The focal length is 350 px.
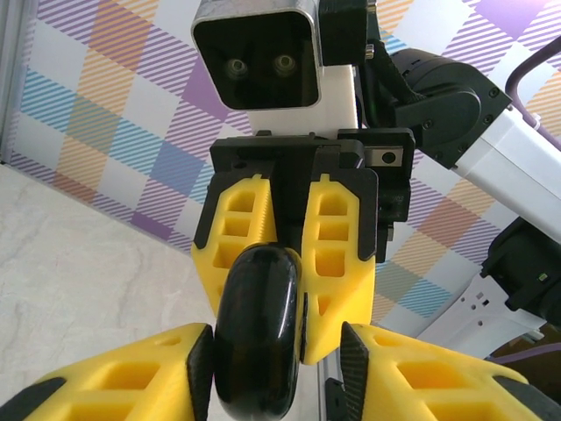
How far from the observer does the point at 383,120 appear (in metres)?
0.23

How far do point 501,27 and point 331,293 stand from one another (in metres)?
0.64

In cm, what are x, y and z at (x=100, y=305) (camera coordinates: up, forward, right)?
(-13.7, 49.9, -25.6)

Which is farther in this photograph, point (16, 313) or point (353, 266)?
point (16, 313)

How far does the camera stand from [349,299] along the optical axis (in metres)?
0.11

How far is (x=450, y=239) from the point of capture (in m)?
0.71

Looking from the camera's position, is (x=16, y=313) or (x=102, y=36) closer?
(x=16, y=313)

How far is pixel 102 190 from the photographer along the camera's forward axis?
0.72 meters

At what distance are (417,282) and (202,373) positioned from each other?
30.58 inches

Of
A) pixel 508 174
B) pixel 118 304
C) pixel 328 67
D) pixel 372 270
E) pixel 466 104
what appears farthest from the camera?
pixel 118 304

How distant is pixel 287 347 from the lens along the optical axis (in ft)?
0.26

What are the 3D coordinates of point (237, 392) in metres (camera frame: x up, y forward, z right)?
(-0.041, 0.078, -0.009)

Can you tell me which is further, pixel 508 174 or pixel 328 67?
pixel 508 174

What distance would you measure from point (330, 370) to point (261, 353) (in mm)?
619

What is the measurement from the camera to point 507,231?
37.4 cm

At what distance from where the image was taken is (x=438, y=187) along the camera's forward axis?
0.66 m

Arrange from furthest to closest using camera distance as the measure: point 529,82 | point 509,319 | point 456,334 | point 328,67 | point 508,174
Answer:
point 529,82
point 456,334
point 509,319
point 508,174
point 328,67

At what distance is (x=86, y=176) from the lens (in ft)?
2.31

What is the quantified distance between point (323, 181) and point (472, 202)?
2.133ft

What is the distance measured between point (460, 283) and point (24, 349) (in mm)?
793

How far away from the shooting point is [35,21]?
58.1 centimetres

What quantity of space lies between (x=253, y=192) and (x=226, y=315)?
0.07 meters

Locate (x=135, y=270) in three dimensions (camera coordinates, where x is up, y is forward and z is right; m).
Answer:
(-0.100, 0.584, -0.238)
